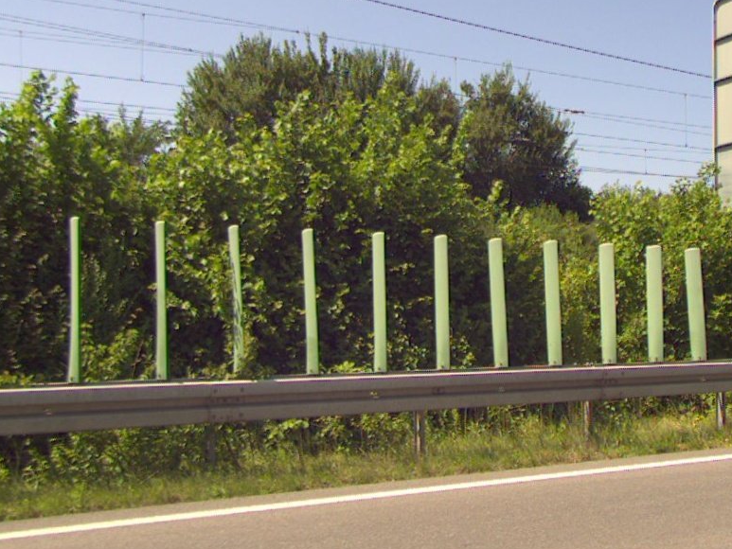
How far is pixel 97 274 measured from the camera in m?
9.80

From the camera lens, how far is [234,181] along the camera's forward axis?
12530mm

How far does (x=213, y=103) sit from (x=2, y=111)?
35.1 meters

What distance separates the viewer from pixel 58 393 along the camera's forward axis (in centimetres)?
658

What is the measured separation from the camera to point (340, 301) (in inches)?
440

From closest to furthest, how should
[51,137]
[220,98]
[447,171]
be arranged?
[51,137] < [447,171] < [220,98]

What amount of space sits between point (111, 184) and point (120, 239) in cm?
59

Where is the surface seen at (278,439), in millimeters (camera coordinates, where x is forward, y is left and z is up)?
(8376, 779, -1426)

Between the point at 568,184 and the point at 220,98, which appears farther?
the point at 568,184

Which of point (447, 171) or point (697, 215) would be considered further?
point (697, 215)

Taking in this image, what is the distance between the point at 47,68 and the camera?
11220mm

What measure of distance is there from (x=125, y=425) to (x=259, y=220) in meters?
3.95

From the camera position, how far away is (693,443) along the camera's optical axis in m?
8.70

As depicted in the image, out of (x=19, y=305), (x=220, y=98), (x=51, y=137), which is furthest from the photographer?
(x=220, y=98)

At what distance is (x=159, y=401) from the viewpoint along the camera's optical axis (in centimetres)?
706

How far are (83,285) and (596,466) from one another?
18.0ft

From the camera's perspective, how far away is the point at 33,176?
1046cm

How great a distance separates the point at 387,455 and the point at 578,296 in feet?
25.6

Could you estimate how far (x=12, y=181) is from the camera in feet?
32.3

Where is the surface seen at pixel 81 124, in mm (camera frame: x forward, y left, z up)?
(10583, 3195, 1621)

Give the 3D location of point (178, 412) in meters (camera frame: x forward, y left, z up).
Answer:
(7.08, 1.41, -1.00)

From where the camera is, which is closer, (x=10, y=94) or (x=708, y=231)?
(x=10, y=94)

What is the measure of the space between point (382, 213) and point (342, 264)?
0.84 metres
